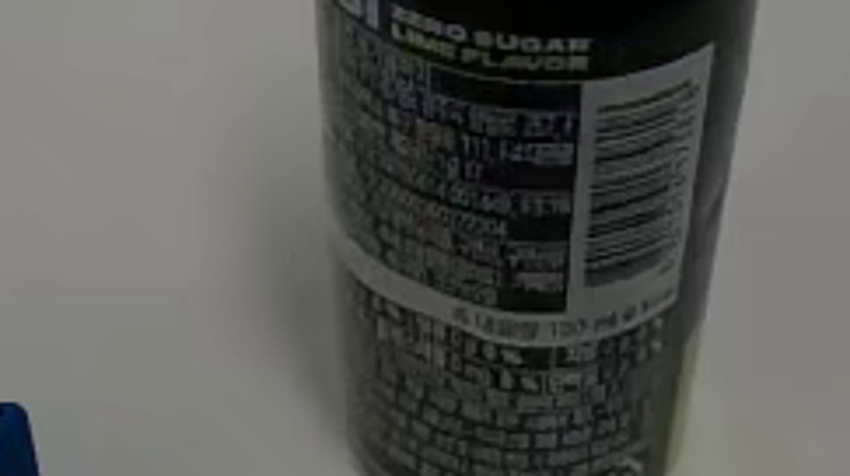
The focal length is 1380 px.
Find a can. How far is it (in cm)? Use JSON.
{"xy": [536, 12], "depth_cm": 13.8}
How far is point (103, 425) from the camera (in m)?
0.212
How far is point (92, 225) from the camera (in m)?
0.245
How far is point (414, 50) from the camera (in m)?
0.145
